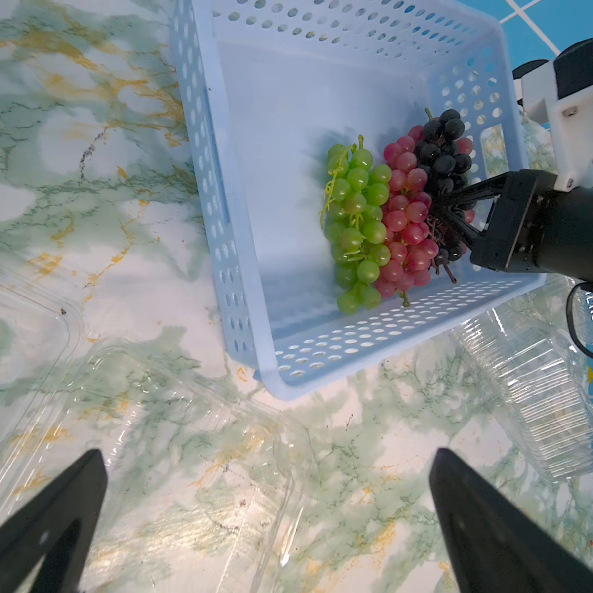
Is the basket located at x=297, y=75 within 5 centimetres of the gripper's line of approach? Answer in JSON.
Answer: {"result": false}
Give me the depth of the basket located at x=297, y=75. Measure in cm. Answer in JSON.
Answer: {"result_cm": 30.0}
